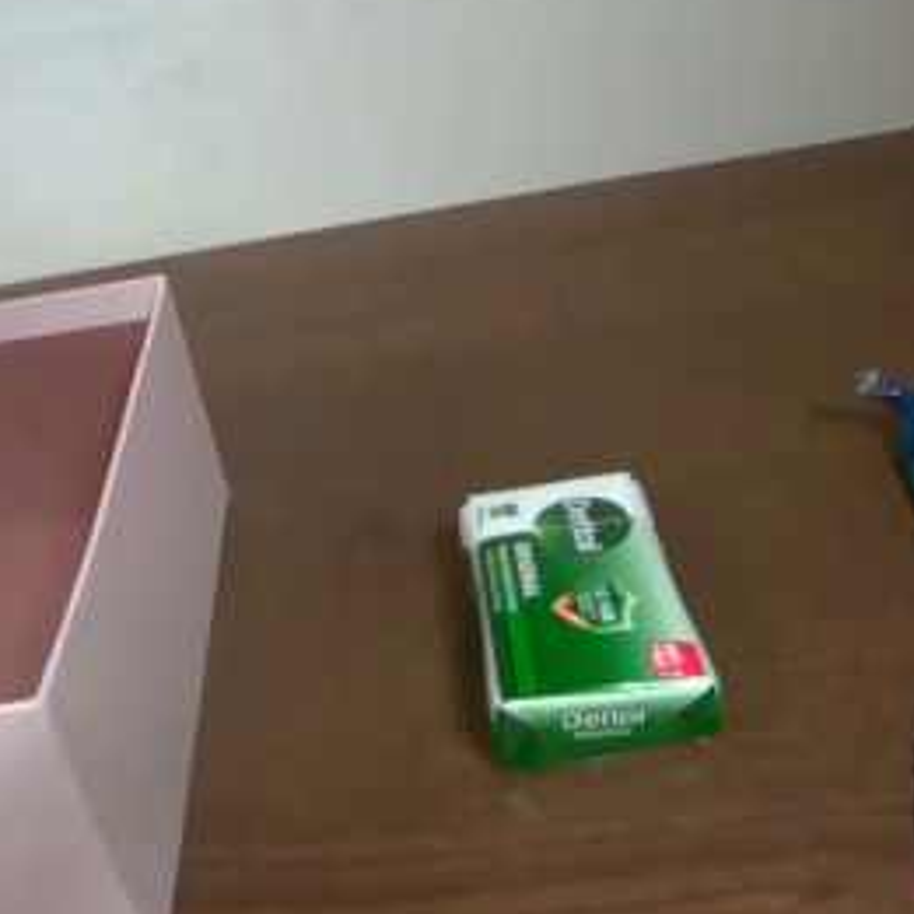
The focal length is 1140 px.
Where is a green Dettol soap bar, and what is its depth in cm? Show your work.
Pixel: (597, 663)
Endpoints: (483, 635), (680, 603)
Size in pixels = √((680 - 483)² + (635 - 603)²) = 200 px
Real size ≈ 5.3 cm
Distance from the camera = focal length × real size / size in pixels = 1140 × 5.3 / 200 = 30.2 cm
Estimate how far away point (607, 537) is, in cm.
32.6
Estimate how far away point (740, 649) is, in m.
0.317
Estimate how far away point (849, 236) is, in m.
0.513
